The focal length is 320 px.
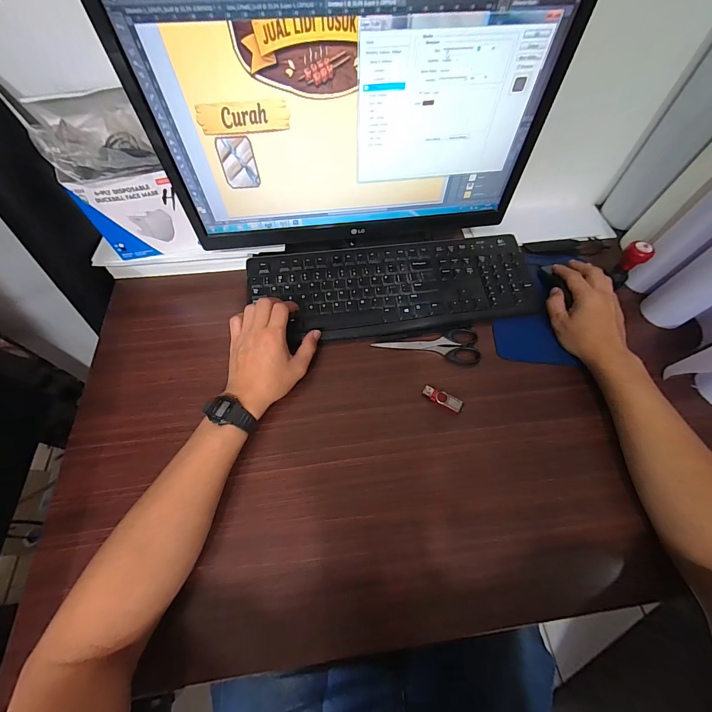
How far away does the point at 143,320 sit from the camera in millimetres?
499

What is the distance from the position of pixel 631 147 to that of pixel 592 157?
7.4 cm

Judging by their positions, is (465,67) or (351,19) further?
(465,67)

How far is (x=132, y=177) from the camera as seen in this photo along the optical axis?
1.251ft

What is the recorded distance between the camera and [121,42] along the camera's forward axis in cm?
27.1

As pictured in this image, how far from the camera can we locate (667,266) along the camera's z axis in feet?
1.564

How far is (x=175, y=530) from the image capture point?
30.2 centimetres

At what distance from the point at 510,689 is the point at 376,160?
703mm

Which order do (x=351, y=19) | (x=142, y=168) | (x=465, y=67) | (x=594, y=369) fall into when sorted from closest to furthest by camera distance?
(x=351, y=19) → (x=465, y=67) → (x=142, y=168) → (x=594, y=369)

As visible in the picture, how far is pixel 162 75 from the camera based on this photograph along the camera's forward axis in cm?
29.4

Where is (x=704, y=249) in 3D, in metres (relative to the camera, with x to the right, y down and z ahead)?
(0.481, -0.147, 0.438)

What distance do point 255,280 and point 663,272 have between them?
62.7 cm

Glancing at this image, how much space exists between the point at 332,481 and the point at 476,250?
419 mm

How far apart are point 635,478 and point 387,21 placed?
21.47 inches

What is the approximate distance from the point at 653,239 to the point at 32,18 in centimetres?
85.1

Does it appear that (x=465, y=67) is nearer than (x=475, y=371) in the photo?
Yes

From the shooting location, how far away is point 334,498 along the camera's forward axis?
14.75 inches

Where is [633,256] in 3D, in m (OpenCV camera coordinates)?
(0.424, -0.153, 0.486)

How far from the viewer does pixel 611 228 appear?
1.976 ft

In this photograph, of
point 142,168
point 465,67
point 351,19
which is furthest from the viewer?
point 142,168

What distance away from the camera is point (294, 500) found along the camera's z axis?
370mm

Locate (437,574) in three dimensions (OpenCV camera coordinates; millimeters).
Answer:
(86, 230, 335)

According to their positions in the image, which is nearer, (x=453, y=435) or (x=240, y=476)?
(x=240, y=476)
